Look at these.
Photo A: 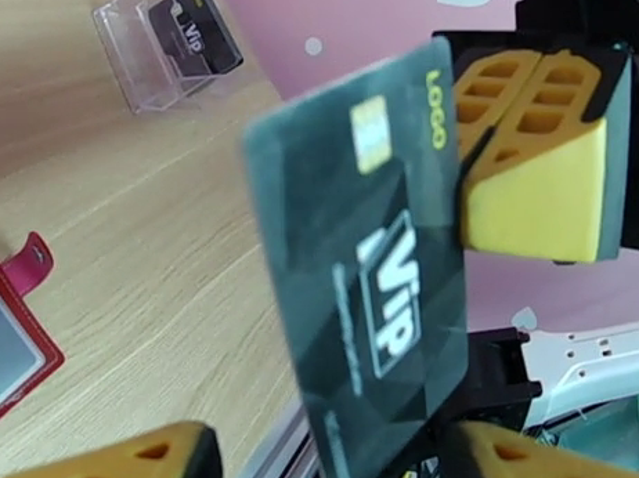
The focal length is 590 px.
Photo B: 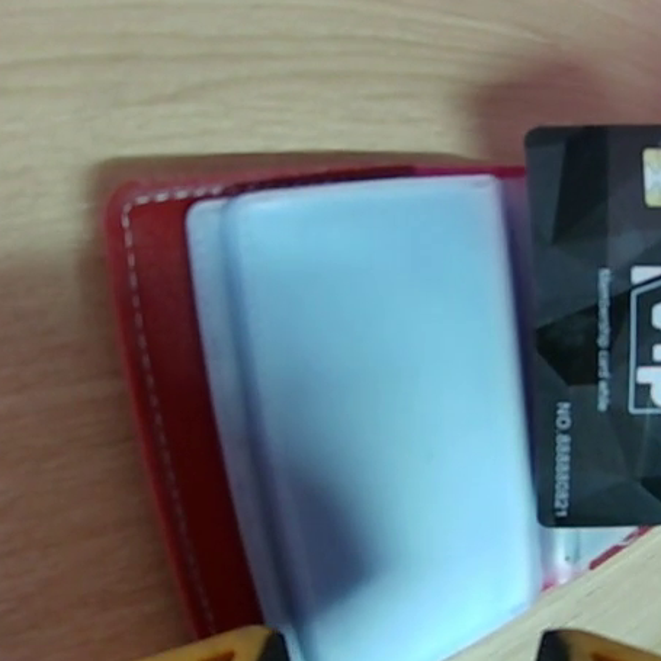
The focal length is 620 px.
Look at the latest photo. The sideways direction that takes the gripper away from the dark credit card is left.
